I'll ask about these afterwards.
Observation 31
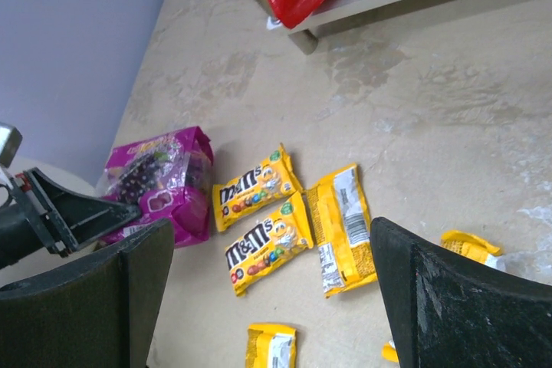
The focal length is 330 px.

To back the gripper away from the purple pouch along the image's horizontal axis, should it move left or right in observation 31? right
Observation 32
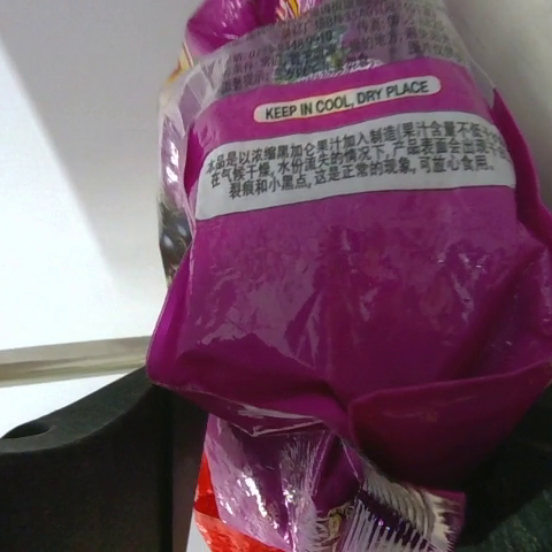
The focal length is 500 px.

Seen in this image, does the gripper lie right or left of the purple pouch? left
